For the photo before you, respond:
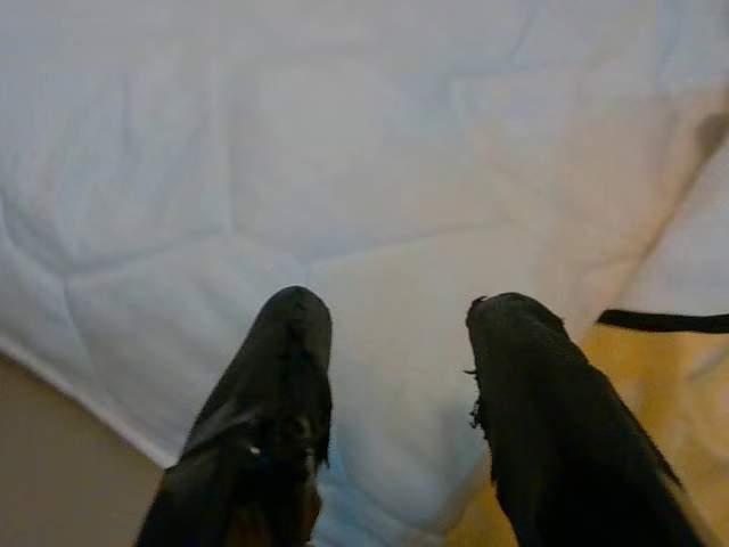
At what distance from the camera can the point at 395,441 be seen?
0.553 feet

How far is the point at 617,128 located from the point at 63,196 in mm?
257

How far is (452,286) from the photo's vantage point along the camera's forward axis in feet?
0.588

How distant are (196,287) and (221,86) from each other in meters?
0.101

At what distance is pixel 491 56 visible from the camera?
245 mm

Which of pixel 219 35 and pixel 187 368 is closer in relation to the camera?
pixel 187 368

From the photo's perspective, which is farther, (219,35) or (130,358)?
(219,35)

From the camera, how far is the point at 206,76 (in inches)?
8.84

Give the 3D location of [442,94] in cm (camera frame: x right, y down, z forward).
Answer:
(4.0, -8.6, 22.8)

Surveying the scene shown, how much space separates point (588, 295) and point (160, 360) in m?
0.173

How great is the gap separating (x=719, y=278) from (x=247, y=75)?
8.24 inches

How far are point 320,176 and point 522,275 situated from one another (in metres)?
0.093

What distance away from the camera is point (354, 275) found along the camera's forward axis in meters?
0.183

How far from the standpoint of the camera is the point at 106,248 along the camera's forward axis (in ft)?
0.638

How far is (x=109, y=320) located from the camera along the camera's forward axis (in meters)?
0.193

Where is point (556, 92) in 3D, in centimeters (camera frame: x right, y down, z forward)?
(9.9, -8.9, 23.4)

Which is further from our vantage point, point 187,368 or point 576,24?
point 576,24

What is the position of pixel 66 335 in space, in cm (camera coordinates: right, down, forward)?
(-12.6, 2.9, 20.0)

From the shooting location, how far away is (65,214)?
199 millimetres

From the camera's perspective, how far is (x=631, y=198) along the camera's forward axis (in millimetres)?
202

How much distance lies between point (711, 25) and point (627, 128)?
0.383ft
